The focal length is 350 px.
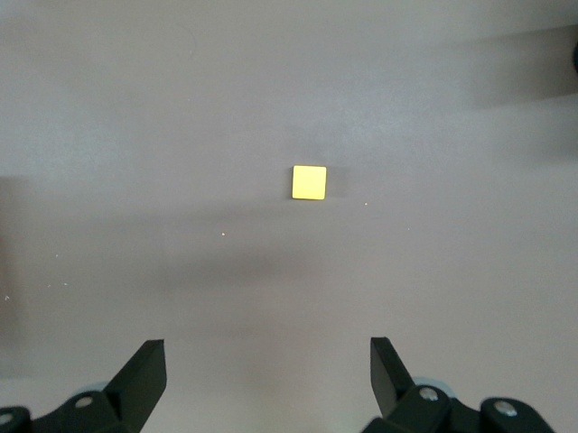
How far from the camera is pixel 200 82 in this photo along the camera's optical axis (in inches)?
22.03

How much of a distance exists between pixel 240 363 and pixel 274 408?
0.110 metres

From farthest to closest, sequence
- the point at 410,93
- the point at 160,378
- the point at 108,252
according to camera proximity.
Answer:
1. the point at 108,252
2. the point at 410,93
3. the point at 160,378

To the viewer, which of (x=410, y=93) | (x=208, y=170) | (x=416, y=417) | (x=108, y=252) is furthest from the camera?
(x=108, y=252)

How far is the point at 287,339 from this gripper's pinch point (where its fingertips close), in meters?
0.489

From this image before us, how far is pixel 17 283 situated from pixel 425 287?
0.743 metres

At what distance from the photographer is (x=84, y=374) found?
0.673 meters

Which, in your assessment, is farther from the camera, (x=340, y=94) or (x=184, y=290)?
(x=184, y=290)

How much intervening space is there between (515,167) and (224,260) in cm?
49.7

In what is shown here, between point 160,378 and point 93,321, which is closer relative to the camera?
point 160,378

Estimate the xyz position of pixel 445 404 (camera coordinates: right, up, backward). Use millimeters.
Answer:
(44, -54, -99)

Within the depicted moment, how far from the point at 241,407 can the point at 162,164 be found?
47.2 cm

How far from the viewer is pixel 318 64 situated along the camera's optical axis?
0.541 meters

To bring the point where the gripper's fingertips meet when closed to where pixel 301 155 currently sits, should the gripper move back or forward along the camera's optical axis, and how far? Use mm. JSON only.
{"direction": "forward", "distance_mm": 405}

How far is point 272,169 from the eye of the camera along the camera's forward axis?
1.889 ft

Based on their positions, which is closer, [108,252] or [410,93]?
[410,93]

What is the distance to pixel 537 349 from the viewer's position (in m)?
0.594

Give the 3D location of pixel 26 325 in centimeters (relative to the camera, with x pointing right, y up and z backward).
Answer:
(-50.7, -20.6, -66.3)

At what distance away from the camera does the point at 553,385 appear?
60.4 centimetres

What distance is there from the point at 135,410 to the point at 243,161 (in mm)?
483

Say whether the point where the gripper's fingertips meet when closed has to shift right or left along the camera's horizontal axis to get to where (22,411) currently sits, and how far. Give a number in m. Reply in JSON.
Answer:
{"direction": "left", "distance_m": 0.066}

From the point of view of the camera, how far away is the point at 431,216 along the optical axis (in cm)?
57.0

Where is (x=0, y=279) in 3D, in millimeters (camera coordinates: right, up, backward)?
(-545, -115, -650)

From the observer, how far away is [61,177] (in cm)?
60.5

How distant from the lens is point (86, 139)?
59.0cm

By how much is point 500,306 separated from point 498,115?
1.030 ft

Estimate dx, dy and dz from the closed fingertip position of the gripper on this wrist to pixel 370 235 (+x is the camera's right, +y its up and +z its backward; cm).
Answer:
(14.3, 3.0, -41.9)
